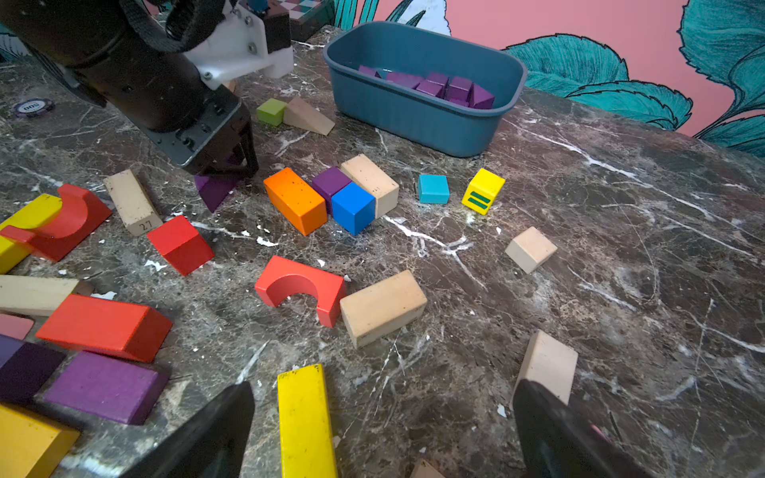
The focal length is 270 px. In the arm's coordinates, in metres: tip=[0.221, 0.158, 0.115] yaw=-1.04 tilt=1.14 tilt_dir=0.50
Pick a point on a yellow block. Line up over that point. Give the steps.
Yellow block: pixel (304, 409)
Where the gripper would land: (369, 434)
Offset right in the picture ≈ -0.043 m
Offset up in the picture ≈ 0.010 m
Picture right, in the arm's axes = (cos(yaw), sin(yaw)) = (cos(-1.04), sin(-1.04)) = (0.506, -0.862)
Picture up, in the arm's axes = (-sin(yaw), cos(yaw)) = (0.862, 0.506)
Move = offset right * picture right + offset up * picture up = -0.043 * (0.506, -0.862) + 0.010 * (0.862, 0.506) = (-0.013, 0.042) m
New position = tip + move = (0.221, 0.158) + (-0.013, 0.042) = (0.208, 0.200) m
Length of the move = sqrt((-0.013)^2 + 0.042^2) = 0.044 m
Lined up to begin with (within 0.02 m)? 0.044 >= 0.02, so no
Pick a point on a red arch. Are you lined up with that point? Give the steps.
Red arch: pixel (288, 277)
Where the gripper would land: (369, 434)
Offset right in the picture ≈ -0.067 m
Offset up in the picture ≈ 0.090 m
Picture right, in the arm's axes = (cos(yaw), sin(yaw)) = (cos(-1.04), sin(-1.04)) = (0.506, -0.862)
Picture up, in the arm's axes = (-sin(yaw), cos(yaw)) = (0.862, 0.506)
Move = offset right * picture right + offset up * picture up = -0.067 * (0.506, -0.862) + 0.090 * (0.862, 0.506) = (0.044, 0.103) m
New position = tip + move = (0.221, 0.158) + (0.044, 0.103) = (0.265, 0.261) m
Length of the move = sqrt(0.044^2 + 0.103^2) = 0.112 m
Lined up (within 0.02 m)? 0.112 >= 0.02, so no
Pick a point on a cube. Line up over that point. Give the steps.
Cube: pixel (176, 239)
Where the gripper would land: (369, 434)
Offset right in the picture ≈ -0.160 m
Offset up in the picture ≈ 0.117 m
Picture right, in the arm's axes = (cos(yaw), sin(yaw)) = (cos(-1.04), sin(-1.04)) = (0.506, -0.862)
Picture up, in the arm's axes = (-sin(yaw), cos(yaw)) = (0.862, 0.506)
Move = offset right * picture right + offset up * picture up = -0.160 * (0.506, -0.862) + 0.117 * (0.862, 0.506) = (0.020, 0.197) m
New position = tip + move = (0.221, 0.158) + (0.020, 0.197) = (0.241, 0.355) m
Length of the move = sqrt(0.020^2 + 0.197^2) = 0.198 m
Lined up to begin with (within 0.02 m)? 0.198 >= 0.02, so no
